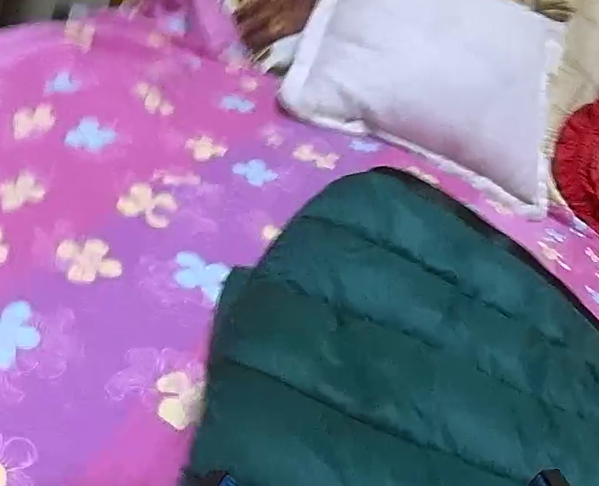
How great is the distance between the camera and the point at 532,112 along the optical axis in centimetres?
65.4

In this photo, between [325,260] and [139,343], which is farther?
[139,343]

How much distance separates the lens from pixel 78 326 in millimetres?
229

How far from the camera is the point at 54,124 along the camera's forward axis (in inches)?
14.39

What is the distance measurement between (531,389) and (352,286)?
0.082 metres

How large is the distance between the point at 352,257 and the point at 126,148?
26.0 centimetres

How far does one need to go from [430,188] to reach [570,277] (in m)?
0.370

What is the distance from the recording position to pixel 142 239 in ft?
0.985

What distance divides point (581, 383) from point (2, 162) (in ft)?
1.300

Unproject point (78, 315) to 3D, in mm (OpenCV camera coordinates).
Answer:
(-119, 32, 236)

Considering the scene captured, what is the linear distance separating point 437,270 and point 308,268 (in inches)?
2.22

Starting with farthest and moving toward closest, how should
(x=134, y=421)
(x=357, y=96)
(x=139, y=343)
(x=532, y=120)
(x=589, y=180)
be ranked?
(x=589, y=180) > (x=532, y=120) > (x=357, y=96) > (x=139, y=343) > (x=134, y=421)

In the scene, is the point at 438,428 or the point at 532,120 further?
the point at 532,120

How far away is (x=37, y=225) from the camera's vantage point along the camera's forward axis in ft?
0.915

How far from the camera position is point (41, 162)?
1.076 ft

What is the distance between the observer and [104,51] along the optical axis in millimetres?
480

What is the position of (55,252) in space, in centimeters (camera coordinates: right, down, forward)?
(-14.8, -0.2, 26.6)

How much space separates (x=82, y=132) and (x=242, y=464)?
1.111ft

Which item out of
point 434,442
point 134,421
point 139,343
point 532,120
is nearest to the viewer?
point 434,442

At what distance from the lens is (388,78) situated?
1.899ft

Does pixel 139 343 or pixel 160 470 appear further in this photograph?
pixel 139 343

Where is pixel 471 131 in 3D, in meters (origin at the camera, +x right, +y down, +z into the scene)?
(0.221, -0.158, 0.604)

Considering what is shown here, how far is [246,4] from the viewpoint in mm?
718
